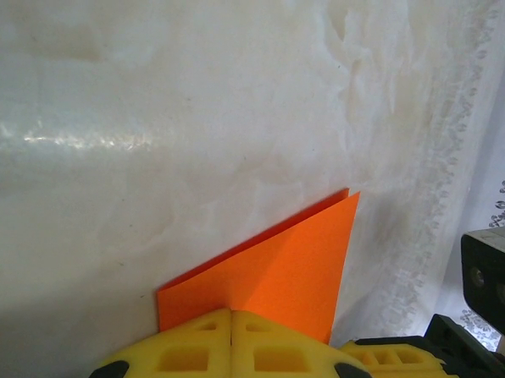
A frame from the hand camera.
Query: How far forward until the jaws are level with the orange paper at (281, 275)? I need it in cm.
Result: 2.3 centimeters.
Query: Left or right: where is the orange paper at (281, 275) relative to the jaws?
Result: Right.
